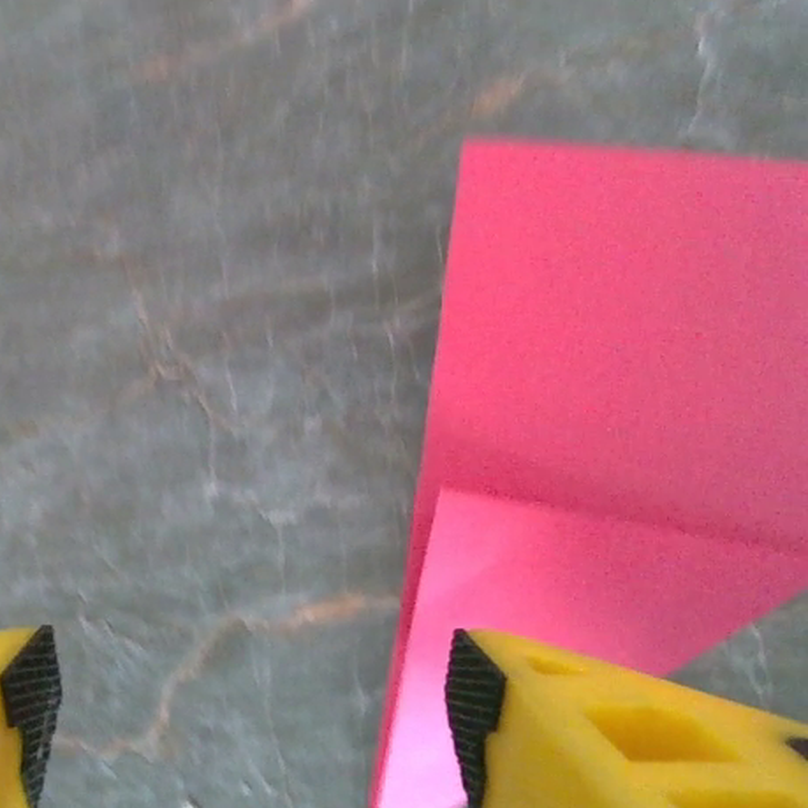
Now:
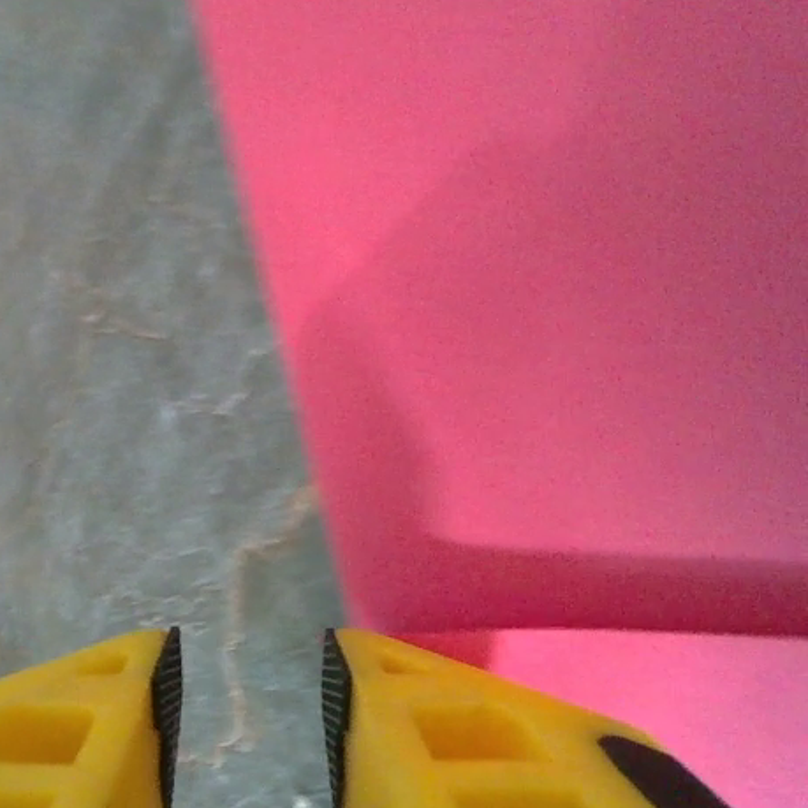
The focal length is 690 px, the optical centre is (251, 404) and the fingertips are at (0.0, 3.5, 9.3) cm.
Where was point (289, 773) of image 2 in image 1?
[187, 788]
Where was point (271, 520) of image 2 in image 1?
[274, 610]
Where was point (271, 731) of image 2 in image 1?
[188, 754]
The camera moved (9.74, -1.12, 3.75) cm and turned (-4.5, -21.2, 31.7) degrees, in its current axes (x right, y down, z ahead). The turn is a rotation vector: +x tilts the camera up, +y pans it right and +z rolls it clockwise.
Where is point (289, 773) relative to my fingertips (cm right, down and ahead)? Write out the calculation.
Same point in image 1: (187, 788)
Lens distortion: small
With the camera's turn undone = (187, 788) rotated by (4.5, 21.2, -31.7) degrees = (645, 656)
Disparity in x = 645 − 289 = 356 px
Pixels from centre = 645 − 251 = 394 px
Depth = (focal length × move right − pixels from centre × move ahead) / disparity = (690 × 9.74 − 394 × 3.75) / 356 = (6720.6 − 1477.5) / 356 = 5243.1 / 356 = 14.7 cm
Right of the camera = (x − centre x) × depth / focal length = (289 − 251) × 14.7 / 690 = 0.8 cm
Down from the camera = (y − centre y) × depth / focal length = (773 − 404) × 14.7 / 690 = 7.9 cm
From the fingertips = (right, down, depth) − fingertips = (0.8, 7.9, 14.7) − (0.0, 3.5, 9.3) = (0.8, 4.4, 5.4) cm
Between the fingers? no
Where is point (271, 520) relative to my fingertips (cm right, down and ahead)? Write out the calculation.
Same point in image 1: (274, 610)
Lens distortion: small
With the camera's turn undone = (274, 610) rotated by (4.5, 21.2, -31.7) degrees = (634, 454)
Disparity in x = 634 − 271 = 363 px
Pixels from centre = 634 − 251 = 383 px
Depth = (focal length × move right − pixels from centre × move ahead) / disparity = (690 × 9.74 − 383 × 3.75) / 363 = (6720.6 − 1436.25) / 363 = 5284.35 / 363 = 14.6 cm
Right of the camera = (x − centre x) × depth / focal length = (271 − 251) × 14.6 / 690 = 0.4 cm
Down from the camera = (y − centre y) × depth / focal length = (520 − 404) × 14.6 / 690 = 2.5 cm
From the fingertips = (right, down, depth) − fingertips = (0.4, 2.5, 14.6) − (0.0, 3.5, 9.3) = (0.4, -1.0, 5.3) cm
Between the fingers? no
